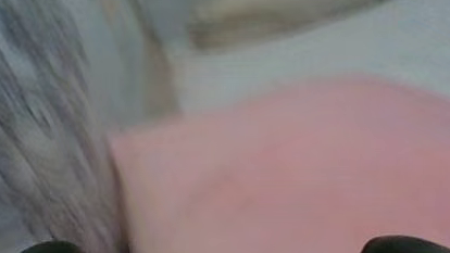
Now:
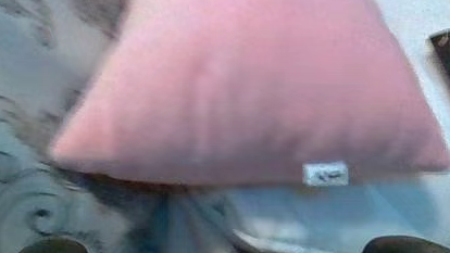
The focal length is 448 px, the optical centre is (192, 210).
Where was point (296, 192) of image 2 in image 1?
out of view
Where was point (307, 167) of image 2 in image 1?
out of view
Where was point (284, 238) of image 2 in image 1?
out of view
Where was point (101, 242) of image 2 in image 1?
out of view
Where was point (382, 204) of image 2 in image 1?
out of view
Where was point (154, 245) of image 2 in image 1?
out of view
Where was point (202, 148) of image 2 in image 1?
out of view
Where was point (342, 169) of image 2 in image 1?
out of view
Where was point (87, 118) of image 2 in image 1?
out of view
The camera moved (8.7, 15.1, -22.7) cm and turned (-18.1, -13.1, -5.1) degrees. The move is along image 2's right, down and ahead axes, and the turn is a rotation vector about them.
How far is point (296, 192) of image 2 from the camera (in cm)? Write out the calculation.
Match in image 1: out of view, so can't triangulate
Estimated depth ~ 39.3 cm
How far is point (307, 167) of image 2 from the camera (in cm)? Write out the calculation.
Match in image 1: out of view, so can't triangulate
Estimated depth ~ 34.2 cm
